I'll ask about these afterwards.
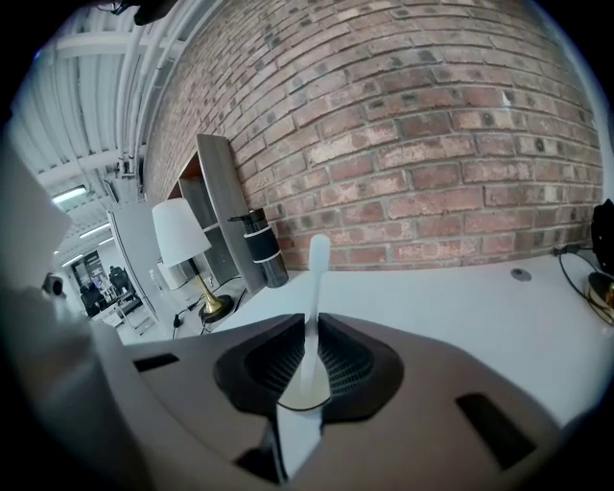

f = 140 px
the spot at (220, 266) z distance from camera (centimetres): 63.5
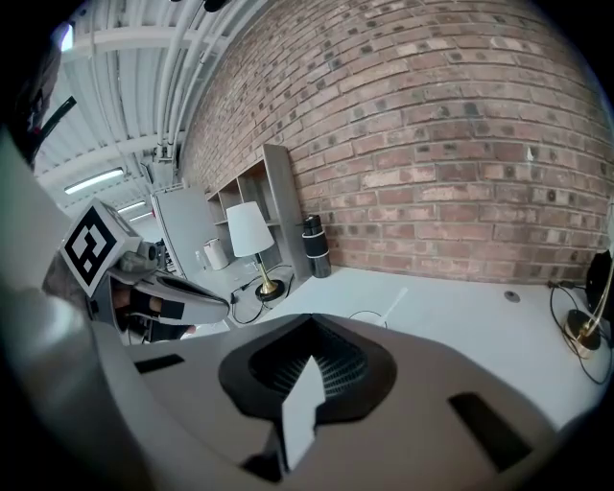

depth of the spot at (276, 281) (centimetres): 62.5
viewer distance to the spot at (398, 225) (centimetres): 43.3
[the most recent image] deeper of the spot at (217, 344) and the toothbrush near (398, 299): toothbrush near (398, 299)
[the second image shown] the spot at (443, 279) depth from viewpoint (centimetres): 38.7
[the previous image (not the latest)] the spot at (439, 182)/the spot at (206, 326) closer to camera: spot at (439, 182)
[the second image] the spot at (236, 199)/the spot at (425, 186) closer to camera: spot at (425, 186)
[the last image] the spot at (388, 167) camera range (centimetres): 38.2
